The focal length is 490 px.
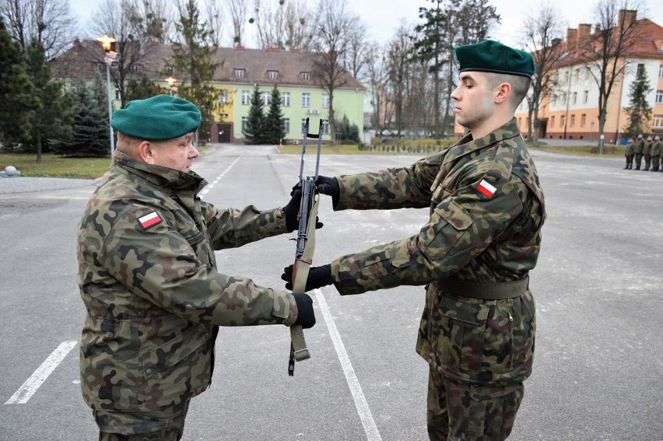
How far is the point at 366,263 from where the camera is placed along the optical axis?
2.00 meters

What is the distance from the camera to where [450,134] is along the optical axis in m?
73.4

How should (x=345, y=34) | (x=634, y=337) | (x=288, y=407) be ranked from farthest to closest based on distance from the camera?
1. (x=345, y=34)
2. (x=634, y=337)
3. (x=288, y=407)

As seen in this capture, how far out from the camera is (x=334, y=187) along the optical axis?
8.96 ft

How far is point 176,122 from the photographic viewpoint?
2006 mm

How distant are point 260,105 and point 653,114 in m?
45.8

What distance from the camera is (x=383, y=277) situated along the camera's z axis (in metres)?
1.98

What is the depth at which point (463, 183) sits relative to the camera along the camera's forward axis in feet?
6.67

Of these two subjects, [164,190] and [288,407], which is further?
[288,407]

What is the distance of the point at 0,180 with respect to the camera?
16.3m

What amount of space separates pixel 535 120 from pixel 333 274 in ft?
178

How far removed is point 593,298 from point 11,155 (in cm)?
3342

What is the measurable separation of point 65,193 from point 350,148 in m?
36.9

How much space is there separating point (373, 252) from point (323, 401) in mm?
1805

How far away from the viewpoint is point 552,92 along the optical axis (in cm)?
6044

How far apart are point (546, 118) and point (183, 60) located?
167 feet

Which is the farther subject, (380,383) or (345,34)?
(345,34)

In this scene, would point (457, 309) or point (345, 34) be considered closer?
point (457, 309)

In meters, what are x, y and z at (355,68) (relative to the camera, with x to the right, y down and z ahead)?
(2.93, -18.71, 60.19)

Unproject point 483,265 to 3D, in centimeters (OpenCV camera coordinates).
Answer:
(65, 19, 208)

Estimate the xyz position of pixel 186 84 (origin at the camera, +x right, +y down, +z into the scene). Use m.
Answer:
(-12.01, -11.27, 40.41)

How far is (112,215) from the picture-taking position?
6.02ft

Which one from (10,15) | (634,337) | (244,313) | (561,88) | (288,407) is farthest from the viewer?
(561,88)
